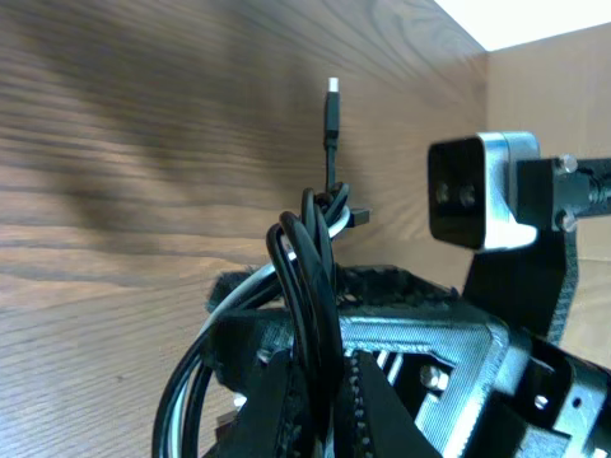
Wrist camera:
Which is farther from the spot the photo was taken from, point column 420, row 244 or point column 47, row 279? -> Point column 420, row 244.
In this picture, how far from the camera is point column 111, row 384 in cm? -> 25.4 centimeters.
camera to point column 70, row 426 longer than camera to point column 432, row 410? -> Yes.
